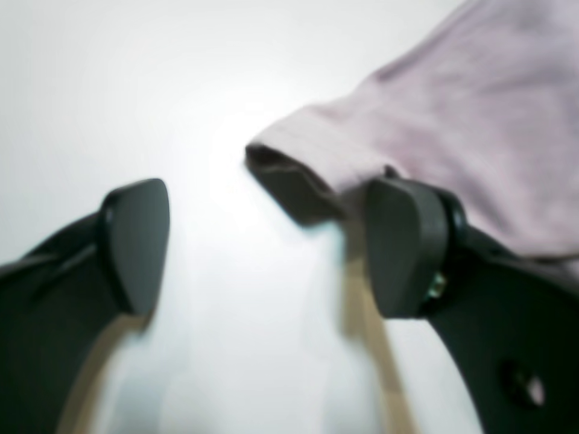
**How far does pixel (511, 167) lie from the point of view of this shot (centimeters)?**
From where the picture was taken, pixel (511, 167) is about 13.9 centimetres away.

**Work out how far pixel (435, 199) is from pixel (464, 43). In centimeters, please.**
As the crow flies, pixel (435, 199) to pixel (464, 43) is 13.2 centimetres.

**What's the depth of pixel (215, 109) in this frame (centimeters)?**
Relative to the camera, pixel (215, 109) sits at a depth of 13.9 centimetres.

